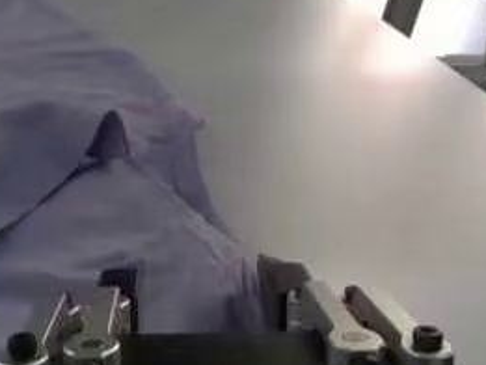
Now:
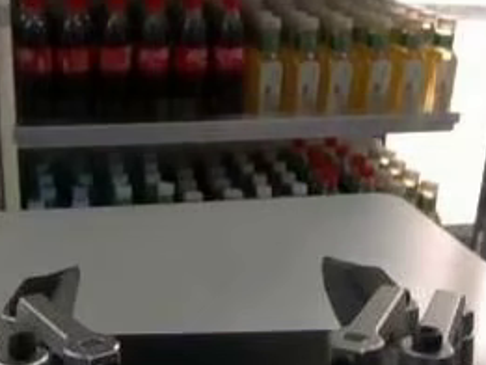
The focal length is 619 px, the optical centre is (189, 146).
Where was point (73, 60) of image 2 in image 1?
out of view
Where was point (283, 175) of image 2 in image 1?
out of view
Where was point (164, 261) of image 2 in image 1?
out of view
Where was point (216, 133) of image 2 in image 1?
out of view
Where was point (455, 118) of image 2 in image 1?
out of view
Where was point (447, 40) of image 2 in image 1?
out of view
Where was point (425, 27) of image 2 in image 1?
out of view
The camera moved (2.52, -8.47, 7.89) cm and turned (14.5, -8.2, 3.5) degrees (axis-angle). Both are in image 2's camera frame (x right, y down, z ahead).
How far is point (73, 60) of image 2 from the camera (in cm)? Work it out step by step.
Same point in image 1: out of view, so can't triangulate
Estimated depth ≈ 110.5 cm
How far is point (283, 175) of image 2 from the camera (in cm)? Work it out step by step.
Same point in image 1: out of view, so can't triangulate
Estimated depth ≈ 130.1 cm
